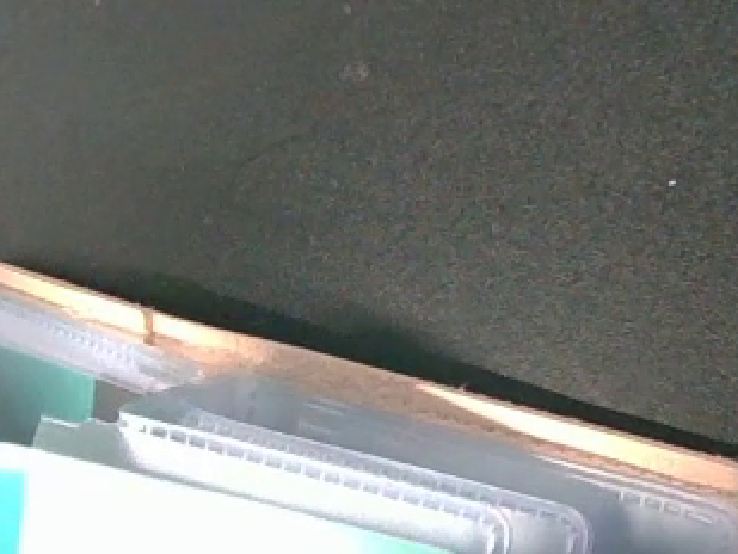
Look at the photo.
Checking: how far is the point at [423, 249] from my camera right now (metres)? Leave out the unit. 0.115
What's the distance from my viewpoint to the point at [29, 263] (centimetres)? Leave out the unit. 16.5
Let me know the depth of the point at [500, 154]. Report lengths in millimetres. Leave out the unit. 109
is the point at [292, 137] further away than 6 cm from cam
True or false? True
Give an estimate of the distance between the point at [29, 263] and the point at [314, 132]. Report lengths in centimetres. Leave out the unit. 6.4
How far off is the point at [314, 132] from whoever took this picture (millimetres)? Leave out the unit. 127
